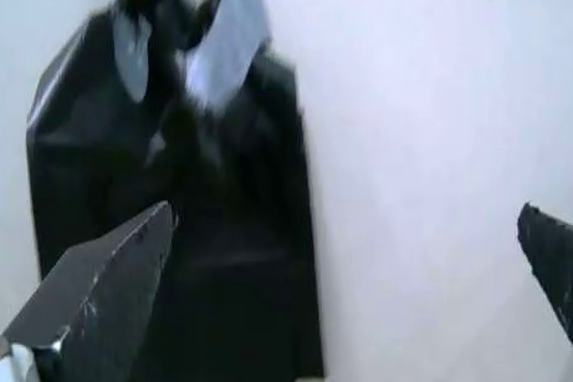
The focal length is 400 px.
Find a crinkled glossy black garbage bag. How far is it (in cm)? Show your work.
Position in the image: (234, 324)
Opposite edges: (30, 166), (303, 145)
Apparent size = sqrt((303 - 30)^2 + (166 - 145)^2) = 274 px
Real size: about 31.4 cm
Distance = focal length * real size / apparent size = 400 * 31.4 / 274 = 45.8 cm
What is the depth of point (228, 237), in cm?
45.8
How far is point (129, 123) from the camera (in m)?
0.436
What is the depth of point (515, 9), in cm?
43.1
